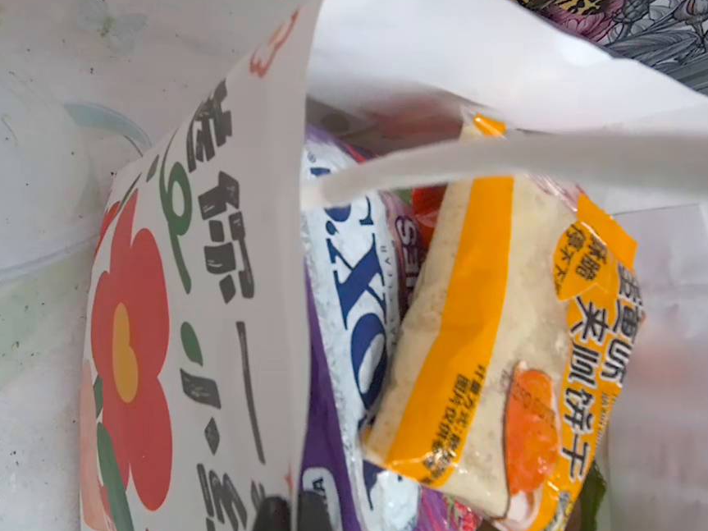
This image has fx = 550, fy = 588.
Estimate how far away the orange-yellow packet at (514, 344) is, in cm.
14.6
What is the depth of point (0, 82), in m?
0.317
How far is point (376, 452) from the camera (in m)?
0.124
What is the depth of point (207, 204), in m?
0.122
